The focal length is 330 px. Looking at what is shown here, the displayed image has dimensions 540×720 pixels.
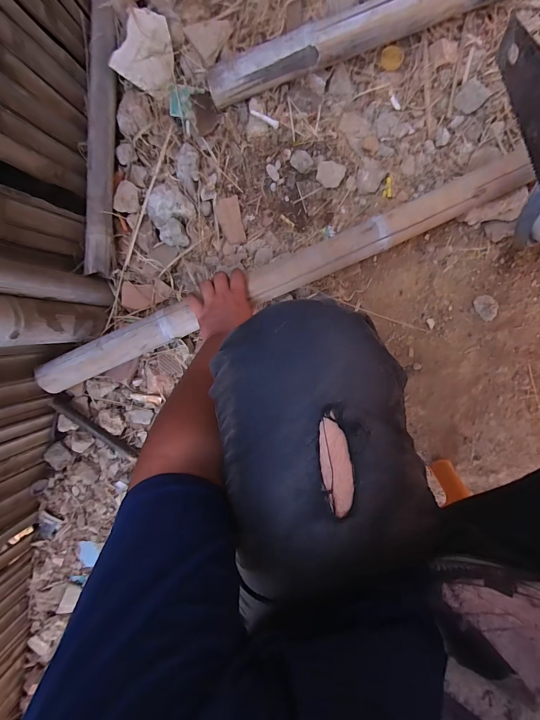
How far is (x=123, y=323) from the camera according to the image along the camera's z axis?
27.47 inches

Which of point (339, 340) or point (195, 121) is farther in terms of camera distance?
point (195, 121)

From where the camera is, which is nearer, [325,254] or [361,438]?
[361,438]

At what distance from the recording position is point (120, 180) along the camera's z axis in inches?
26.39

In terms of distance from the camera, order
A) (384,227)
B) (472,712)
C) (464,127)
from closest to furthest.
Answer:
(472,712)
(384,227)
(464,127)

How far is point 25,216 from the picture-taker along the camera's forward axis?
1.883 feet

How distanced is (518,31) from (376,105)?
35.4 centimetres

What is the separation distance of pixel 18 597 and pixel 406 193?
1175 mm

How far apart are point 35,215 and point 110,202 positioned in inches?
5.29

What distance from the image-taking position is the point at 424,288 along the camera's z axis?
672 millimetres

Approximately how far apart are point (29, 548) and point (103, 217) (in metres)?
0.71

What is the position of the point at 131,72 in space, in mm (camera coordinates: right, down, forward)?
(-259, -537, 621)

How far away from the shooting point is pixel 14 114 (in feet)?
1.77

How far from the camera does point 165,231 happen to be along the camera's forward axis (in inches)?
25.62

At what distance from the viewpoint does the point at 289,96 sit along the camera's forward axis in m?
0.64

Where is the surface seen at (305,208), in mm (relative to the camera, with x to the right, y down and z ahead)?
(74, -312, 684)

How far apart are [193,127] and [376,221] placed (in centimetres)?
41.4

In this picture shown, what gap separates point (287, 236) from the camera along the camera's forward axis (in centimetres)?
67.5

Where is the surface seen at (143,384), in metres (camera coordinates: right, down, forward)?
(-0.270, 0.052, 0.706)

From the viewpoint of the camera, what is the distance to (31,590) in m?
0.74

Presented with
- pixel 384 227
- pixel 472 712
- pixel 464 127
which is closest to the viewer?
pixel 472 712

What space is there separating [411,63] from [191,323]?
0.63 m
